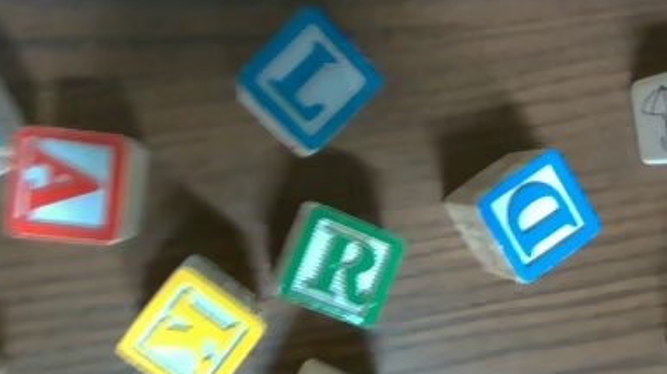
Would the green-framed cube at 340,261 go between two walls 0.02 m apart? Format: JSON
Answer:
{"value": false}
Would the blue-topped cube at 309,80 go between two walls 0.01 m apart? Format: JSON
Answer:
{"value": false}
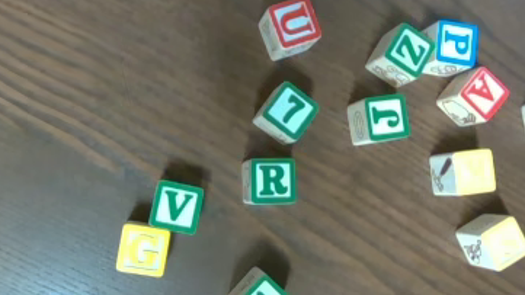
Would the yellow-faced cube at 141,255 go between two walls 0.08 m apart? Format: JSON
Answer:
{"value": true}
